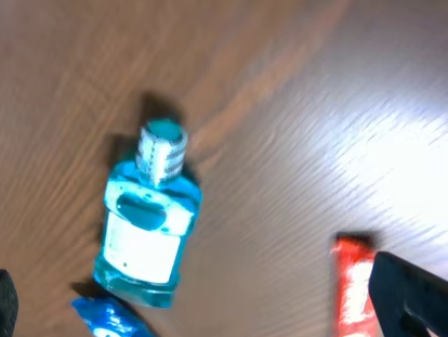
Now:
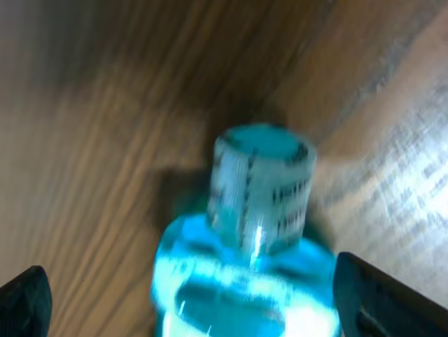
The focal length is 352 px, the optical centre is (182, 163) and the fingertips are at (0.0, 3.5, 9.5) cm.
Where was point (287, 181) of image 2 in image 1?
[170, 151]
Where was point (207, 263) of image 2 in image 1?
[133, 186]
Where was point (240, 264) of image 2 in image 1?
[148, 188]
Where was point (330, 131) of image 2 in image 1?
[199, 128]
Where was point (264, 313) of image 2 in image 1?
[157, 212]
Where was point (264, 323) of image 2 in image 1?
[157, 216]
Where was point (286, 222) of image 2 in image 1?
[170, 170]
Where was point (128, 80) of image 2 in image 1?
[100, 85]
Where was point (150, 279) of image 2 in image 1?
[103, 193]
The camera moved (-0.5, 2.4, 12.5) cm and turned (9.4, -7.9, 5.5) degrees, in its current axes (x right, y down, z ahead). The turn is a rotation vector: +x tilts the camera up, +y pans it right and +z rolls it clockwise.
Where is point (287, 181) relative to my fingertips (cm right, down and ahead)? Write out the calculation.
Same point in image 1: (170, 151)
Lens distortion: small
Corrected for the turn = (170, 151) rotated by (-9.4, 7.9, -5.5) degrees = (220, 208)
Shift in x = 220 - 287 = -67 px
Pixels from centre = 220 - 182 = 38 px
Depth = (focal length × move right - pixels from centre × move ahead) / shift = (352 × (-0.5) - 38 × 12.5) / (-67) = (-176 - 475) / (-67) = -651 / (-67) = 9.7 cm
Right of the camera = (x - centre x) × depth / focal length = (287 - 182) × 9.7 / 352 = 2.9 cm
Down from the camera = (y - centre y) × depth / focal length = (181 - 163) × 9.7 / 352 = 0.5 cm
Offset = (right, down, depth) - fingertips = (2.9, 0.5, 9.7) - (0.0, 3.5, 9.5) = (2.9, -3.0, 0.2) cm
Would closing now pinch that exact spot? no
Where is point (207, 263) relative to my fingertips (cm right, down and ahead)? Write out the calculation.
Same point in image 1: (133, 186)
Lens distortion: small
Corrected for the turn = (133, 186) rotated by (-9.4, 7.9, -5.5) degrees = (187, 247)
Shift in x = 187 - 207 = -20 px
Pixels from centre = 187 - 182 = 5 px
Depth = (focal length × move right - pixels from centre × move ahead) / shift = (352 × (-0.5) - 5 × 12.5) / (-20) = (-176 - 62.5) / (-20) = -238.5 / (-20) = 11.9 cm
Right of the camera = (x - centre x) × depth / focal length = (207 - 182) × 11.9 / 352 = 0.8 cm
Down from the camera = (y - centre y) × depth / focal length = (263 - 163) × 11.9 / 352 = 3.4 cm
Offset = (right, down, depth) - fingertips = (0.8, 3.4, 11.9) - (0.0, 3.5, 9.5) = (0.8, -0.1, 2.4) cm
Would closing now pinch that exact spot? no
